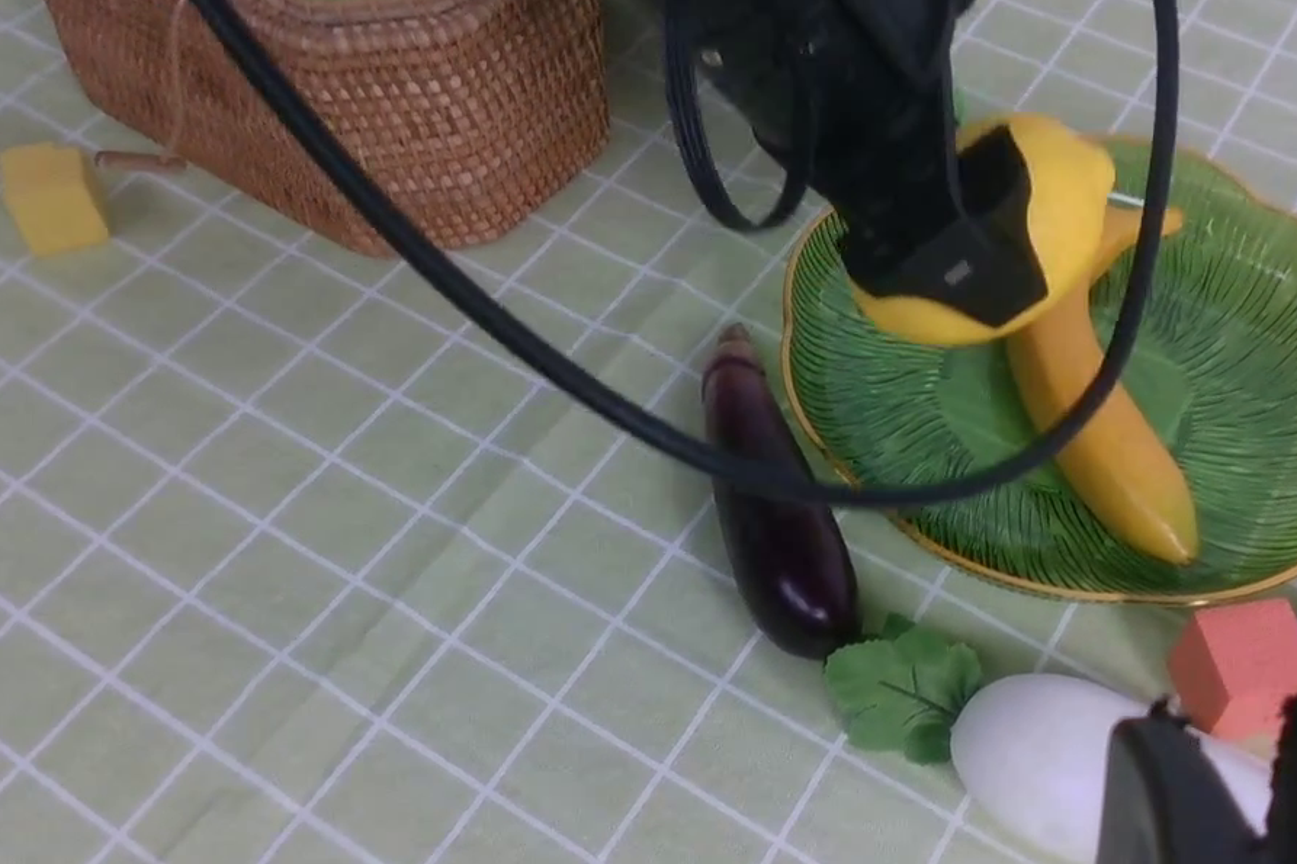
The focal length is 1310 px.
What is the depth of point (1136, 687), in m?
0.487
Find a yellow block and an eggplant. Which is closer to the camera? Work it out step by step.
Yellow block: pixel (53, 201), depth ≈ 58.8 cm
Eggplant: pixel (787, 553), depth ≈ 47.8 cm
Depths: 47.8 < 58.8
Answer: eggplant
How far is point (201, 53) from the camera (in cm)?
55.8
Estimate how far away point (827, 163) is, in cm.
35.2
